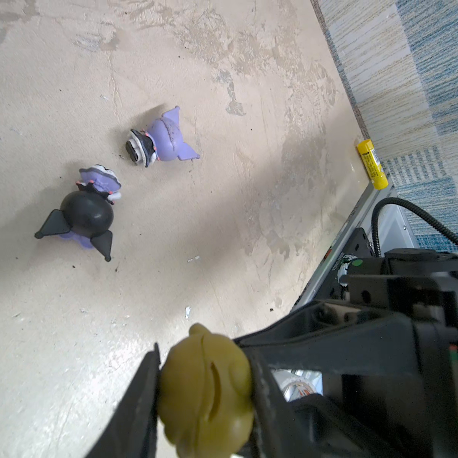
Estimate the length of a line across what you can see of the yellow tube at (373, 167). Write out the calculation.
Real span ≈ 10.0 cm
Edge pixels: (362, 141), (382, 189)
Span in the image = sqrt((382 - 362)^2 + (189 - 141)^2) = 52 px
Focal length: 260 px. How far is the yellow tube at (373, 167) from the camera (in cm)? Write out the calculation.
Depth = focal length * real span / span in the image = 260 * 10.0 / 52 = 50.0 cm
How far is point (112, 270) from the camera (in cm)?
22.3
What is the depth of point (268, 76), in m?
0.379
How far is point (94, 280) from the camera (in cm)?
21.4
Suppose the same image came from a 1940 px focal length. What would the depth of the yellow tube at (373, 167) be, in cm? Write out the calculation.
Depth = focal length * real span / span in the image = 1940 * 10.0 / 52 = 373.1 cm
